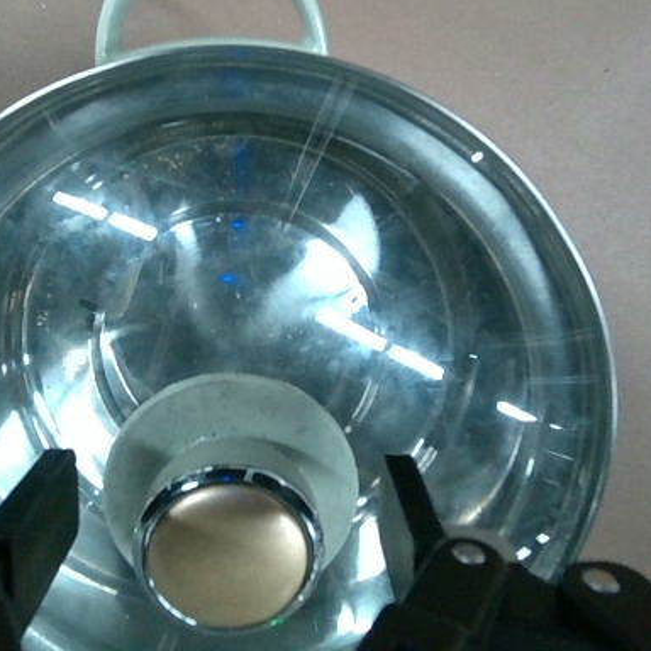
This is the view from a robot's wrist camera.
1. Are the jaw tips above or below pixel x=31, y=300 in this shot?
Below.
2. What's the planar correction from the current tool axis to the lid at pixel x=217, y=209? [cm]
0.6cm left, then 7.1cm up.
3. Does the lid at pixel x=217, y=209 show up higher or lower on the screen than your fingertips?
Higher.
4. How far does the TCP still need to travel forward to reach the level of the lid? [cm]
Roughly 5.4cm.
